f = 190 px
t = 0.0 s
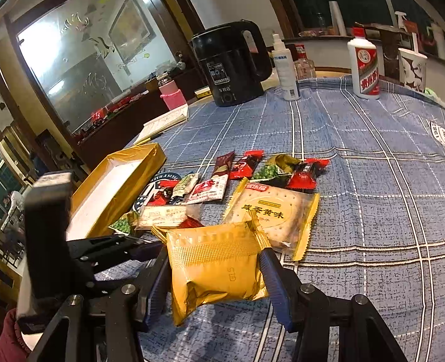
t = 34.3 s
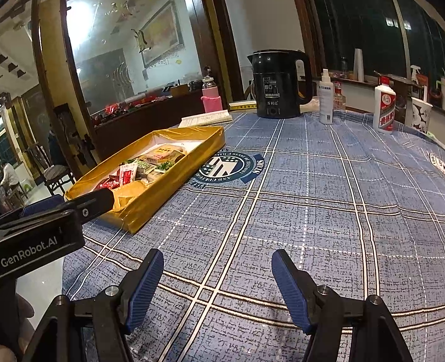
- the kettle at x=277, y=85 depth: 55cm
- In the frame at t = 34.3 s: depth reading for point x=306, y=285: 7cm
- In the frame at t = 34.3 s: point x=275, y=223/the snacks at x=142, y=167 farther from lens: The snacks at x=142, y=167
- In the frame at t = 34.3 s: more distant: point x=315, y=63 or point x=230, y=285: Point x=315, y=63
